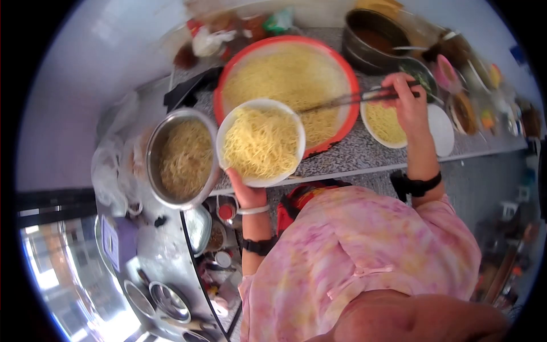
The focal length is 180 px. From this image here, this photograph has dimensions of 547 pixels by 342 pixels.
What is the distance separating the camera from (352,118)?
0.458 metres

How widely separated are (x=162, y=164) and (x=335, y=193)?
1.691ft

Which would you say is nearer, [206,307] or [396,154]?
[396,154]

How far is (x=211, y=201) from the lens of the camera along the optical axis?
3.847ft

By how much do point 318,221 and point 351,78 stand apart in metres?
0.463

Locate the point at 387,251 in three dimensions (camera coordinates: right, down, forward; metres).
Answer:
(0.127, 0.087, 0.178)

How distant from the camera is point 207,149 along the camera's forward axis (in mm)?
446

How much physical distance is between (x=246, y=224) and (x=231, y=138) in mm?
188

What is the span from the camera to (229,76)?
19.00 inches

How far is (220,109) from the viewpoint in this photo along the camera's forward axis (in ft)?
1.573

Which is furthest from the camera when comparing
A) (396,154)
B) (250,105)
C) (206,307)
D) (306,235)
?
(206,307)

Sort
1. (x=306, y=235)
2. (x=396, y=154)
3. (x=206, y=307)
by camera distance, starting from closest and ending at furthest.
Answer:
(x=306, y=235) < (x=396, y=154) < (x=206, y=307)

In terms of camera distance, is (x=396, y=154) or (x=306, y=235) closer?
(x=306, y=235)

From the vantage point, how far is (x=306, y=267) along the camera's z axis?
0.222 meters

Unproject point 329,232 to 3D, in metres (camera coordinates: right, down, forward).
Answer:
(0.065, 0.076, 0.242)

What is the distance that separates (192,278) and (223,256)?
546mm

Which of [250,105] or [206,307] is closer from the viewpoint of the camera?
[250,105]

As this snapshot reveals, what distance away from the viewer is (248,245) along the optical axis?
14.22 inches

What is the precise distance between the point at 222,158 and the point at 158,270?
29.93 inches

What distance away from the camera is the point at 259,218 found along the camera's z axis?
374 mm

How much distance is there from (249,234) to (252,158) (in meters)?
0.164

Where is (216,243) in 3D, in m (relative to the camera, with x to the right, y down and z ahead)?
(-0.501, 0.463, 1.160)

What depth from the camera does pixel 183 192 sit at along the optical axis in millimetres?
448
